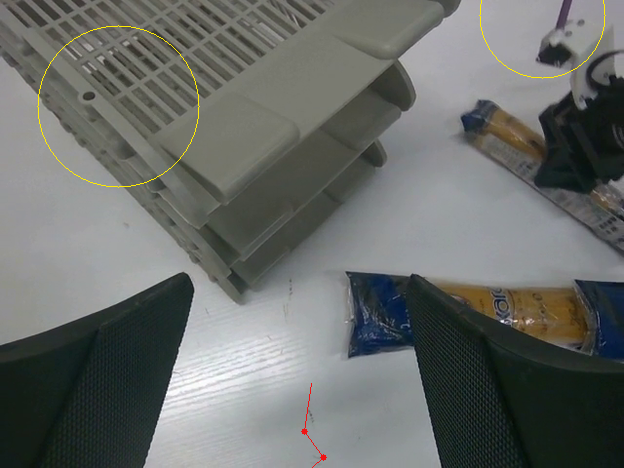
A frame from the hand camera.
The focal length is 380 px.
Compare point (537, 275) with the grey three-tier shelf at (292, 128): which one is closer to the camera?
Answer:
grey three-tier shelf at (292, 128)
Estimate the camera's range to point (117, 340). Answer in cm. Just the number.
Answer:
9.3
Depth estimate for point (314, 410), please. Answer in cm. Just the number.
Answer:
37.3
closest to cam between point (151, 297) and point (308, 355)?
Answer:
point (151, 297)
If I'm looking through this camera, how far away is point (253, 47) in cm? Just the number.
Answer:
26.5
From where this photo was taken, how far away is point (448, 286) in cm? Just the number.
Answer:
41.2
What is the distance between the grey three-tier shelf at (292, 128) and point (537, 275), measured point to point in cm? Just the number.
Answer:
36.8
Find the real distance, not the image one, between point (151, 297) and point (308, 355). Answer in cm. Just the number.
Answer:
30.0
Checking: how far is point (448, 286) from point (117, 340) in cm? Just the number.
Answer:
37.4
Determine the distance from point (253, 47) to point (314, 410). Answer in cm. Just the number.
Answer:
32.4
